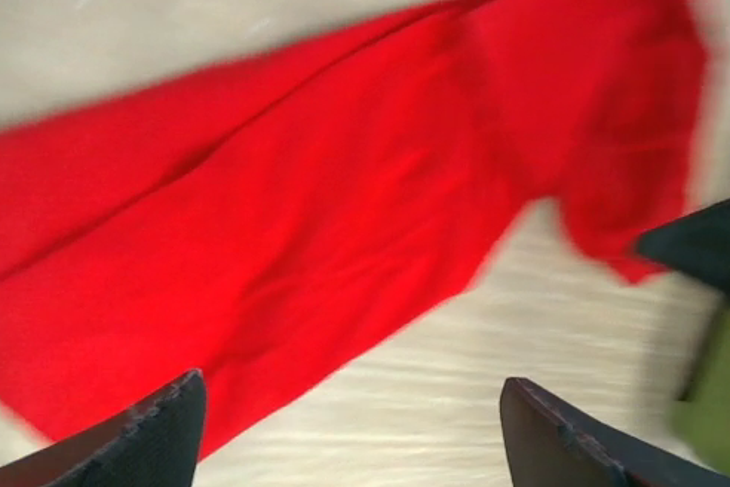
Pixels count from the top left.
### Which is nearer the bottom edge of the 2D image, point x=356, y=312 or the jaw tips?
The jaw tips

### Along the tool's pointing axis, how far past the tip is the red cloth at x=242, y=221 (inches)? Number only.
6.8

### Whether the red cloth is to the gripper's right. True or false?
False

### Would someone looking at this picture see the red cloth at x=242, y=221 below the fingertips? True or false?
False

